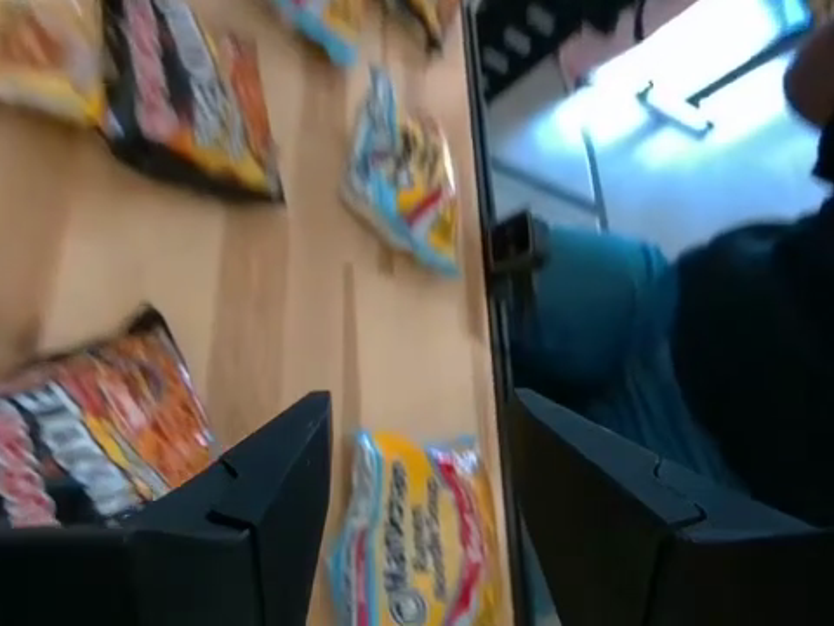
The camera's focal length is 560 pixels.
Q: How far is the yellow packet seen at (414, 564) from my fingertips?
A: 26.4 centimetres.
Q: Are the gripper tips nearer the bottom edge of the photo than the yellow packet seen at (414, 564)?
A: No.
